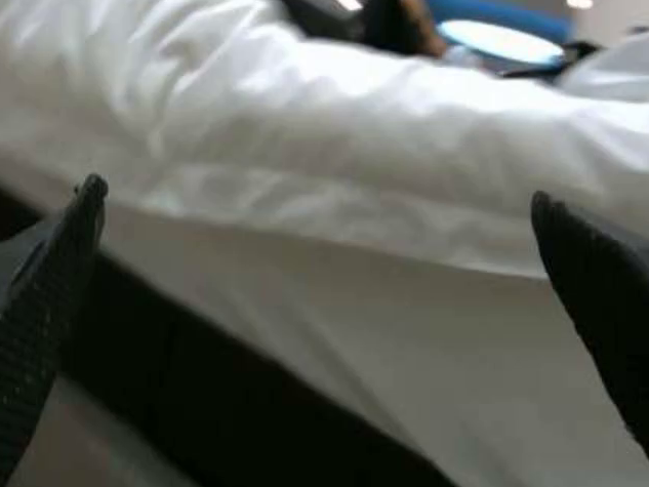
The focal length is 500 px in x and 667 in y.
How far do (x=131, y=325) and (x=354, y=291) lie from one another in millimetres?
243

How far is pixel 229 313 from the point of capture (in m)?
0.452

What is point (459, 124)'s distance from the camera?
35.7cm

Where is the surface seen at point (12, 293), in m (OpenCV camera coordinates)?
(-0.054, 0.007, 0.082)

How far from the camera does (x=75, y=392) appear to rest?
1.774 ft

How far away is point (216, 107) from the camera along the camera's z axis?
1.329 feet

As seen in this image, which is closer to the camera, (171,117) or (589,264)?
(589,264)

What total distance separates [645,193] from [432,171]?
13.5cm

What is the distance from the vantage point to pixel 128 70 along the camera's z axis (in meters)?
0.428

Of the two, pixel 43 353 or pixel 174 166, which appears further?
pixel 174 166

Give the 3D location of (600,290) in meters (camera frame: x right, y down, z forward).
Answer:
(0.054, 0.007, 0.103)

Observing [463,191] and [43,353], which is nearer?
[43,353]

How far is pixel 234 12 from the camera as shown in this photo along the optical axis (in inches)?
16.58

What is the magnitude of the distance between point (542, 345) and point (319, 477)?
0.662ft

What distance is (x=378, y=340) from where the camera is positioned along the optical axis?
400mm

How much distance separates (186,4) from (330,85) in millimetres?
155

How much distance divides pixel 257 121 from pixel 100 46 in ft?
0.548

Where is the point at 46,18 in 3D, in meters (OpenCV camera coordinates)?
(-0.265, -0.161, 0.447)

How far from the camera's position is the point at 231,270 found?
0.437 meters

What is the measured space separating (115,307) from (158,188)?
125mm

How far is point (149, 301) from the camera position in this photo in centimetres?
48.6
